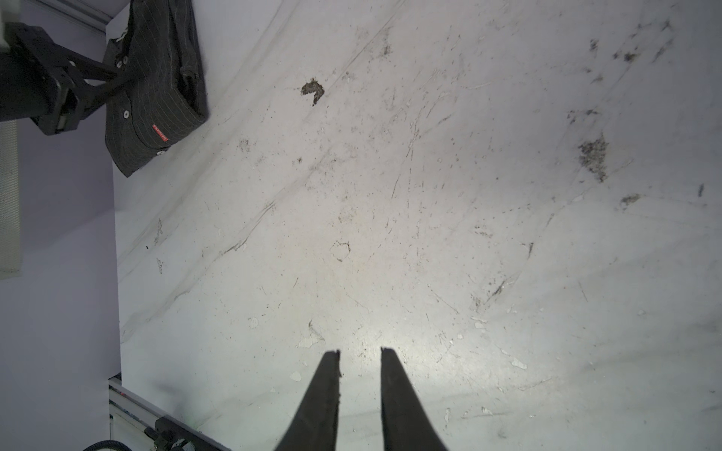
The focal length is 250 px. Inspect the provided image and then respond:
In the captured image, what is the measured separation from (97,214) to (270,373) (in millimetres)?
510

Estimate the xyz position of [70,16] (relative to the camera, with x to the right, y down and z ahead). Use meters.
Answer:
(-0.579, -0.381, 0.509)

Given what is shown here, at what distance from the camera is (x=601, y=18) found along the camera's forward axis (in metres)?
0.170

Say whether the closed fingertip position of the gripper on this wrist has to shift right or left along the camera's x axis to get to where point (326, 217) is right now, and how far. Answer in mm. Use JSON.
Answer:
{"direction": "left", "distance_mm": 33}

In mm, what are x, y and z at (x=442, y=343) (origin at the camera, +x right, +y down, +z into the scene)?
(74, 101, 220)

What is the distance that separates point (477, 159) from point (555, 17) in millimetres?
103

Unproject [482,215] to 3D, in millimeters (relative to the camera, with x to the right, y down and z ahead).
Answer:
(101, -3, 205)

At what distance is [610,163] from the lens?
0.169m

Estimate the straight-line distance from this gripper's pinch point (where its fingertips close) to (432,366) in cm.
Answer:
16.3

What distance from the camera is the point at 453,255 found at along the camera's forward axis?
215 millimetres

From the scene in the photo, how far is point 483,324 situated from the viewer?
20.5 centimetres

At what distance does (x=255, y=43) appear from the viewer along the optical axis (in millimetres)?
322

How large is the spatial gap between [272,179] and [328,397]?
0.275 metres

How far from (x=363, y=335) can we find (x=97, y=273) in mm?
606

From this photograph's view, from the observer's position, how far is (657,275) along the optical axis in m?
0.159

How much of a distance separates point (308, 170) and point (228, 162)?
14.1cm

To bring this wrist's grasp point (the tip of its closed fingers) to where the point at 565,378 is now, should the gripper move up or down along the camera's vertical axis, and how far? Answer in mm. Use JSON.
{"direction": "down", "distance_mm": 57}

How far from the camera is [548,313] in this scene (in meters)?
0.185

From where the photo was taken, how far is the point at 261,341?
32.4 centimetres

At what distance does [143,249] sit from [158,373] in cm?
20.7

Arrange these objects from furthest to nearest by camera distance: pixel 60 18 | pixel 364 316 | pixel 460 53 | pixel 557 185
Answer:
pixel 60 18 → pixel 364 316 → pixel 460 53 → pixel 557 185

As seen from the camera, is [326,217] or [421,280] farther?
[326,217]

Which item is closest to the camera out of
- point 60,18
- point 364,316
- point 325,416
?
point 325,416

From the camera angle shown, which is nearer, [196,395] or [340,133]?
[340,133]

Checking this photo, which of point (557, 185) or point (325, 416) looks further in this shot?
point (557, 185)

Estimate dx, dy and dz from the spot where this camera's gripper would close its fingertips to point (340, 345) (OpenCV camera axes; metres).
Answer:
(-0.017, 0.075, 0.174)

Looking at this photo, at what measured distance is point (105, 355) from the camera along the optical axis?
53.7 centimetres
